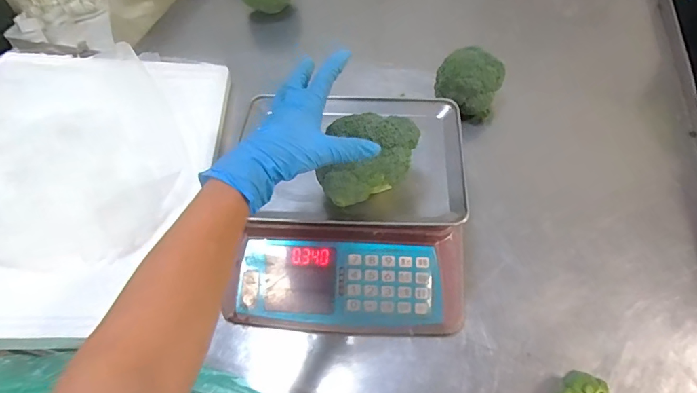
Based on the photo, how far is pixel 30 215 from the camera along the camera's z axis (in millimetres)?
590

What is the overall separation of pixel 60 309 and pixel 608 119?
0.905 metres

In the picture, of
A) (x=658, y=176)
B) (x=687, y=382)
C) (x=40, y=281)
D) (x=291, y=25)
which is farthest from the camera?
(x=291, y=25)

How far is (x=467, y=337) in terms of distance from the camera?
0.579m

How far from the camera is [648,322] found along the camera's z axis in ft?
1.894

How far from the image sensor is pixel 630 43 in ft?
2.842

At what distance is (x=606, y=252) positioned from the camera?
652 mm

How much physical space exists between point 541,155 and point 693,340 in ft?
1.108

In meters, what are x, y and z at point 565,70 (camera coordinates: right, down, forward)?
(0.409, -0.237, 0.835)

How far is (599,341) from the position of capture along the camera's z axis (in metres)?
0.569

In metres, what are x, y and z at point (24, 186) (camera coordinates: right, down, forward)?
(-0.428, -0.014, 0.589)

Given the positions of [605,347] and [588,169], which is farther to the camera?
[588,169]

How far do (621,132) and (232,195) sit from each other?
2.300 feet

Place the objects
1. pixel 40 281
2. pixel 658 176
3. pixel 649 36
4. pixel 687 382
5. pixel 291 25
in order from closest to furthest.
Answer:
pixel 687 382, pixel 40 281, pixel 658 176, pixel 649 36, pixel 291 25

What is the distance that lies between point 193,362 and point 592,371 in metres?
0.477

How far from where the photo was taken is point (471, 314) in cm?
59.8

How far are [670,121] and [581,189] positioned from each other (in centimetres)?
23.1

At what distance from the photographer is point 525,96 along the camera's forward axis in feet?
2.663

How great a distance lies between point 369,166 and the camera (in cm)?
51.3

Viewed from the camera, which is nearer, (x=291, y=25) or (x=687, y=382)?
(x=687, y=382)

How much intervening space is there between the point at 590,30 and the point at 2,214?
1053 millimetres

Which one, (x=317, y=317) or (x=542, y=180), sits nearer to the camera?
(x=317, y=317)

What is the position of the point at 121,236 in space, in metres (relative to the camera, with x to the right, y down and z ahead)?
(-0.335, 0.059, 0.655)
